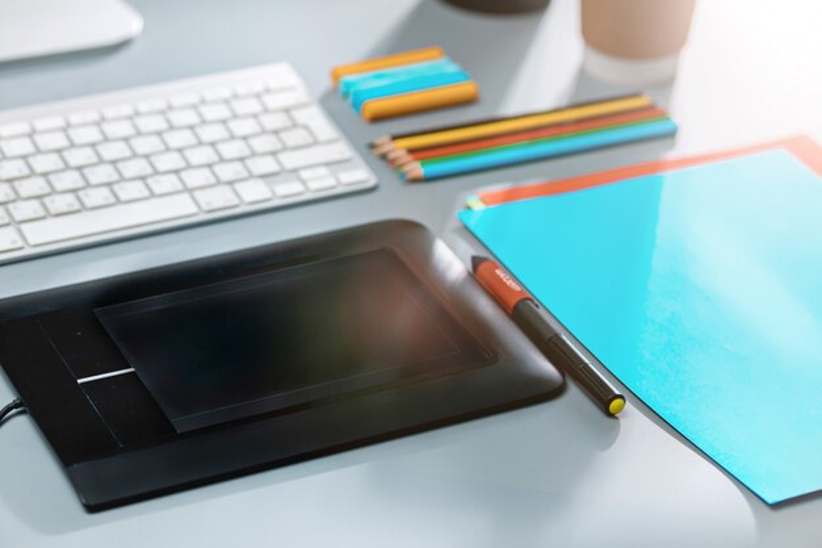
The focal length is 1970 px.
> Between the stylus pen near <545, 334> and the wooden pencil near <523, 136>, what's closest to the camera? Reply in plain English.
Looking at the stylus pen near <545, 334> and the wooden pencil near <523, 136>, what sits nearer the lens is the stylus pen.
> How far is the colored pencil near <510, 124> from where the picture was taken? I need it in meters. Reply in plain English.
In this image, the depth of the colored pencil near <510, 124> is roughly 1.140m.
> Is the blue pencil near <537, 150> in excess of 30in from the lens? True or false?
True.
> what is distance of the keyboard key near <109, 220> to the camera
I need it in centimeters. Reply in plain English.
In camera coordinates, the keyboard key near <109, 220> has a depth of 104.8cm.
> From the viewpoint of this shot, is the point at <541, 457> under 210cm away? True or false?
True.
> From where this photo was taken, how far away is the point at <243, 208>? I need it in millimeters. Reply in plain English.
The point at <243, 208> has a depth from the camera of 1067mm.
